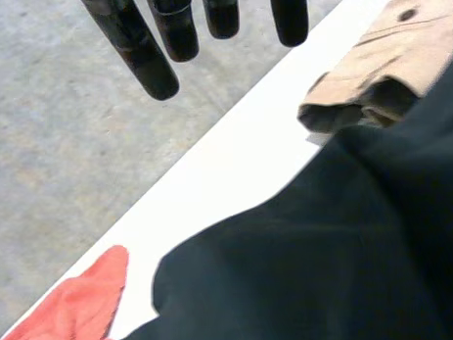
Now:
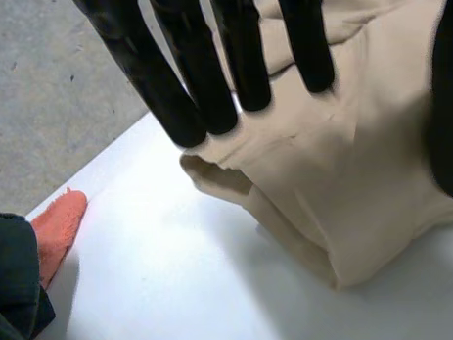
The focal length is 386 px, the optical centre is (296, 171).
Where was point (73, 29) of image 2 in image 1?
[103, 115]
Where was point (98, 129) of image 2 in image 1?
[124, 193]
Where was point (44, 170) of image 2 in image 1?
[81, 231]
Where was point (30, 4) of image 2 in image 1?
[70, 99]
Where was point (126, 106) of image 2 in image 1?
[147, 171]
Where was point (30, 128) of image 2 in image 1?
[70, 197]
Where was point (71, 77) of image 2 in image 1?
[102, 153]
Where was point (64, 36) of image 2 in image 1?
[96, 121]
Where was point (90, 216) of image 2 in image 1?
[134, 262]
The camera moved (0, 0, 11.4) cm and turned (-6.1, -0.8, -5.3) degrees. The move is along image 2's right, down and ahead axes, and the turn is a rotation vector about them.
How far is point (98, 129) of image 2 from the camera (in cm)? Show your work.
Match in image 1: (124, 193)
Lens distortion: small
Corrected for the turn = (124, 193) rotated by (6.1, 0.8, 5.3) degrees = (131, 136)
Parallax in x = 131 - 98 = 33 px
Pixels from centre = 131 - 296 = -165 px
Depth = (focal length * move right - pixels from centre * move ahead) / parallax = (386 * 0 - (-165) * 11.4) / 33 = (0 - (-1881)) / 33 = 1881 / 33 = 57.0 cm
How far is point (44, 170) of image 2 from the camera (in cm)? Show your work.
Match in image 1: (81, 231)
Lens distortion: small
Corrected for the turn = (81, 231) rotated by (6.1, 0.8, 5.3) degrees = (87, 170)
Parallax in x = 87 - 44 = 43 px
Pixels from centre = 87 - 296 = -209 px
Depth = (focal length * move right - pixels from centre * move ahead) / parallax = (386 * 0 - (-209) * 11.4) / 43 = (0 - (-2382.6)) / 43 = 2382.6 / 43 = 55.4 cm
